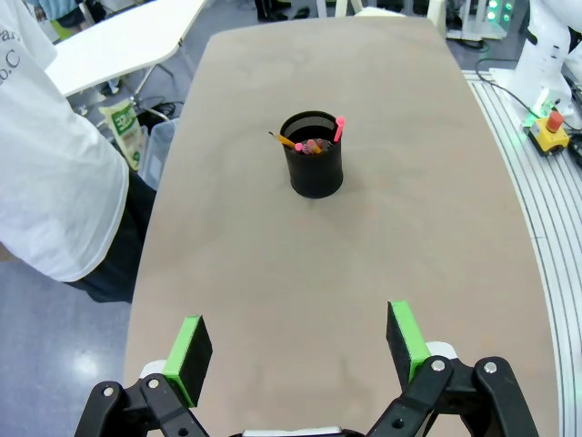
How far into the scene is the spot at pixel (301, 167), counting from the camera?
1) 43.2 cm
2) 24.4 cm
1) 43.2 cm

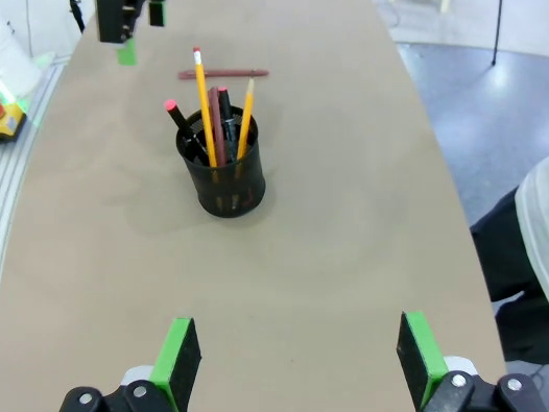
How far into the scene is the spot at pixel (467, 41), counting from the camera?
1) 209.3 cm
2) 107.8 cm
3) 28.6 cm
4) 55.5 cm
1) 209.3 cm

